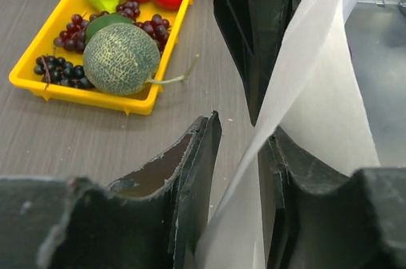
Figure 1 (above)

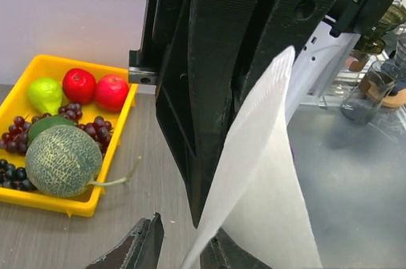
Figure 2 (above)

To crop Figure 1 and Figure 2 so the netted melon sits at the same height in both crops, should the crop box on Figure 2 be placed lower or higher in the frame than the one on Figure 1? lower
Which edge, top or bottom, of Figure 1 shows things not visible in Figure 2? bottom
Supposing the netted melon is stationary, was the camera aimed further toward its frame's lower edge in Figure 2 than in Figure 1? no
